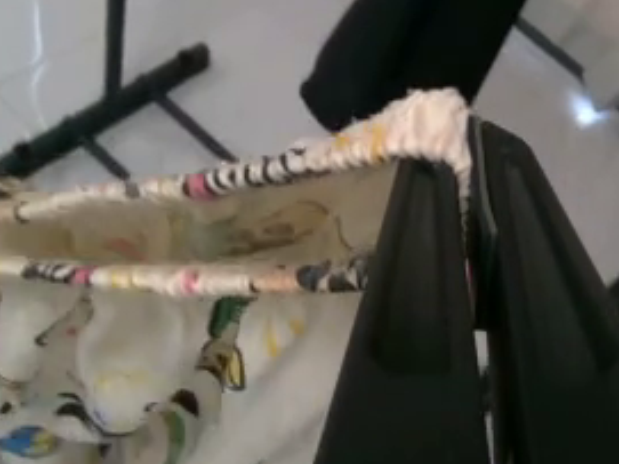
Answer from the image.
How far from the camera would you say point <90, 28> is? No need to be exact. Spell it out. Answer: one hundred twenty-eight centimetres
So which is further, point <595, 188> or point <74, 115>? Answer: point <595, 188>
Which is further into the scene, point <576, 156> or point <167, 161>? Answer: point <576, 156>
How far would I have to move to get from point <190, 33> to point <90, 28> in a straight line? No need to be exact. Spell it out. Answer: seventeen centimetres
